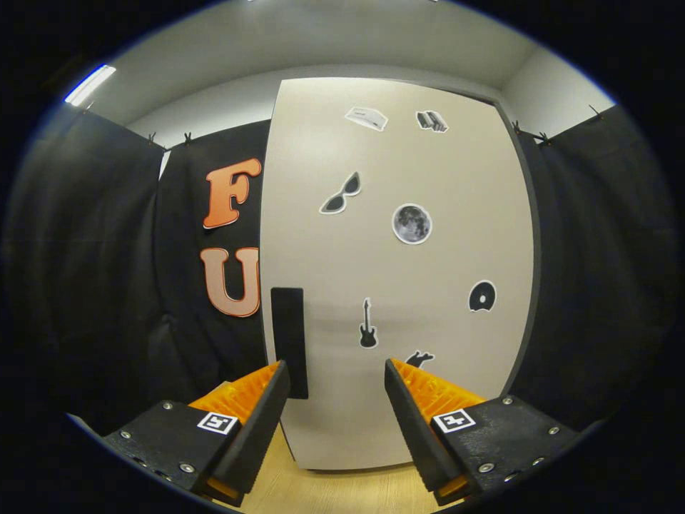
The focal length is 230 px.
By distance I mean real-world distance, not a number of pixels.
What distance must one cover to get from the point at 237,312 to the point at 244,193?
52.8 centimetres

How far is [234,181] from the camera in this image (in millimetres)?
815

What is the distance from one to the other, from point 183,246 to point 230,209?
288 millimetres

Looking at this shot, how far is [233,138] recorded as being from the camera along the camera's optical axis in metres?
0.826

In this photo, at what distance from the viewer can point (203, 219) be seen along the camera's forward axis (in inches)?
32.60

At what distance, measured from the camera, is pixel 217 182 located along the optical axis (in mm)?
822

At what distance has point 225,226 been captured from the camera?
0.820 metres

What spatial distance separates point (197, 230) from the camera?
832 mm

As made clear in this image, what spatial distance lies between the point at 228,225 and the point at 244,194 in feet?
0.484

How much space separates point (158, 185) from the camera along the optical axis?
0.819 m

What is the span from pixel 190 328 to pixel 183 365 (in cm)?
22.1

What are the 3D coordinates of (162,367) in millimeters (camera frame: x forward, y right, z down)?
(675, -784, 538)

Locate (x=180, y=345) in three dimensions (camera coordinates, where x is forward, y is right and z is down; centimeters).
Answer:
(79.2, -72.4, 44.8)

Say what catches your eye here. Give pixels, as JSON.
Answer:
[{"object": "dark rectangular handle", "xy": [289, 341]}, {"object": "tall cream shoe cabinet door", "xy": [397, 271]}, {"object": "light wooden floor", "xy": [333, 492]}]

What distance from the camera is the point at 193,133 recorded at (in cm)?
86.9
